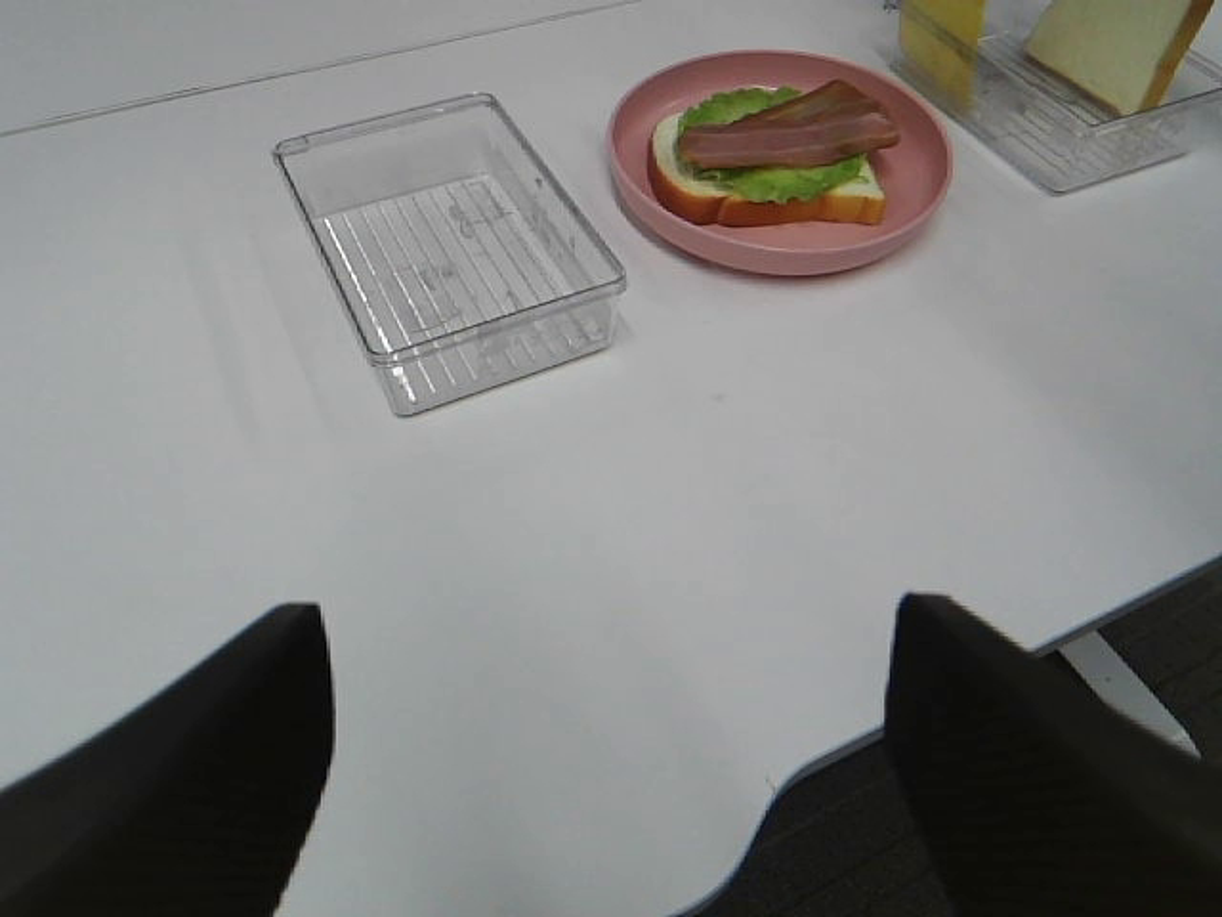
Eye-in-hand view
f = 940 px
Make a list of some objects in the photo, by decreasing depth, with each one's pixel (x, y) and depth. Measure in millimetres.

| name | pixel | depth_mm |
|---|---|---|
| bread slice | [1125, 54] | 629 |
| pink plate | [915, 174] | 583 |
| clear plastic basket | [1054, 134] | 577 |
| bacon slice | [831, 123] | 571 |
| bread slice | [676, 188] | 560 |
| green lettuce leaf | [755, 184] | 555 |
| clear plastic basket | [459, 264] | 545 |

